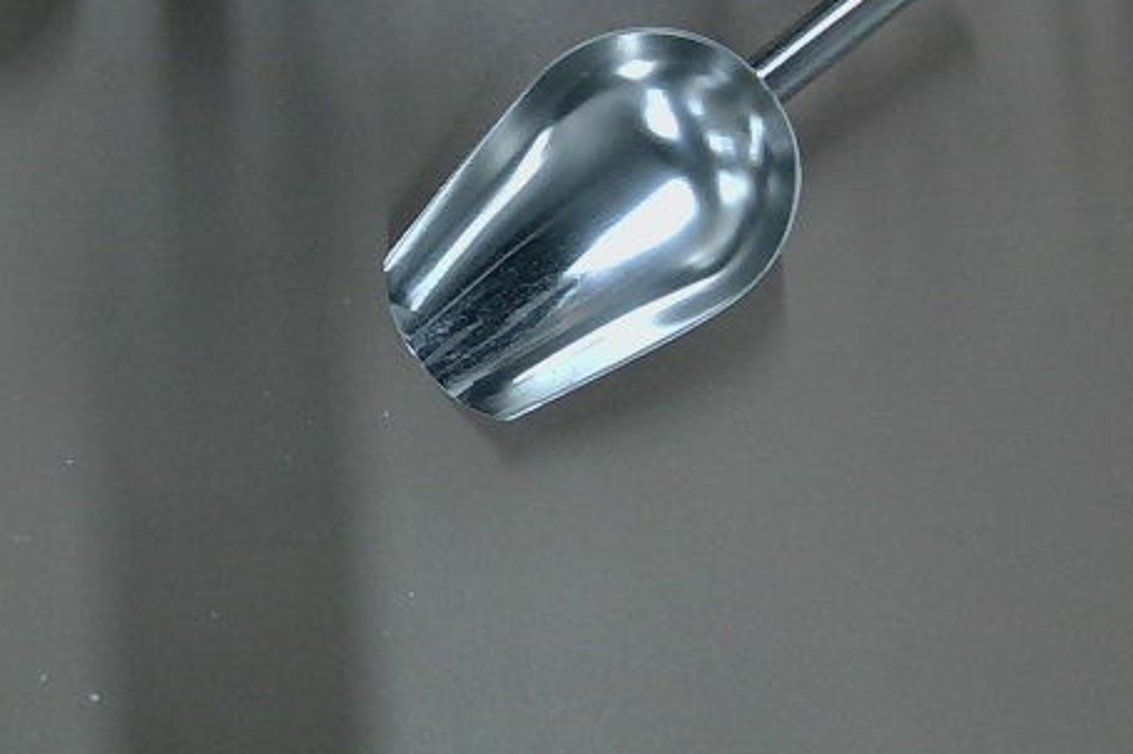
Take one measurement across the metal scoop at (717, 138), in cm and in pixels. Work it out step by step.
True size ≈ 8.2 cm
Opposite edges: (659, 28), (778, 252)
Size in the image = √((778 − 659)² + (252 − 28)²) = 254 px
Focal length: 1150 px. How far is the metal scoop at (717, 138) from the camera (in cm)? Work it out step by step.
Depth = focal length × true size / size in the image = 1150 × 8.2 / 254 = 37.1 cm
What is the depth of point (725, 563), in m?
0.400
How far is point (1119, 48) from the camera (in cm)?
40.8
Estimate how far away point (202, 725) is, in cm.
40.4
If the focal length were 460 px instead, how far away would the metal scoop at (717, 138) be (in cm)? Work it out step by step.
Depth = focal length × true size / size in the image = 460 × 8.2 / 254 = 14.9 cm
